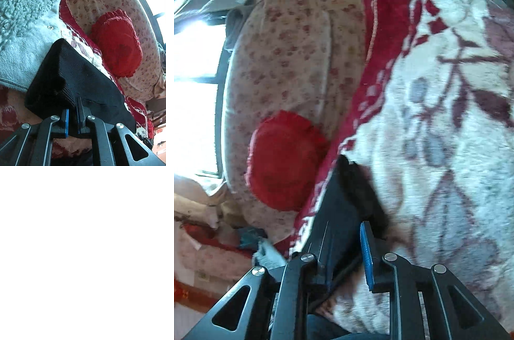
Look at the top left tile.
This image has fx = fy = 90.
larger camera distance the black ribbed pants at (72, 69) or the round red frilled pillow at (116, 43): The round red frilled pillow.
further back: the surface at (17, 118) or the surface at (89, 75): The surface at (89, 75).
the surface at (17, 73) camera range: 9.3cm.
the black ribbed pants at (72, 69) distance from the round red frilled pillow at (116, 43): 40.1cm.
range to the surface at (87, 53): 28.7cm.
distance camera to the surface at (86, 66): 18.0cm.
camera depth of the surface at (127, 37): 42.5cm.
